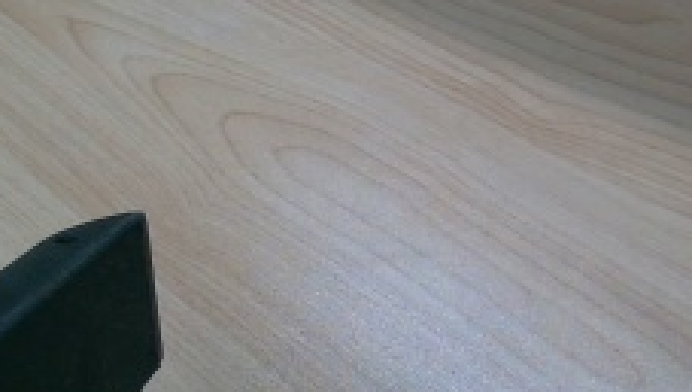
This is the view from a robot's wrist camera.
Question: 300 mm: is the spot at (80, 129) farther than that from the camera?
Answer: No.

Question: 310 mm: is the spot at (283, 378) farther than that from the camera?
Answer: No.

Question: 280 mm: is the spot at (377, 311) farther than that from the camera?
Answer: No.

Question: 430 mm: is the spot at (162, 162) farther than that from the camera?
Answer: No.

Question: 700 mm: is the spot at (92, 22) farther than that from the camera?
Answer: No.

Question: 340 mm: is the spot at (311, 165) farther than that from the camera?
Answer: No.

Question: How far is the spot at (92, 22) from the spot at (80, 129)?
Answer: Approx. 72 mm.

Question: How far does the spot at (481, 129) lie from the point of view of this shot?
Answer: Approx. 241 mm.

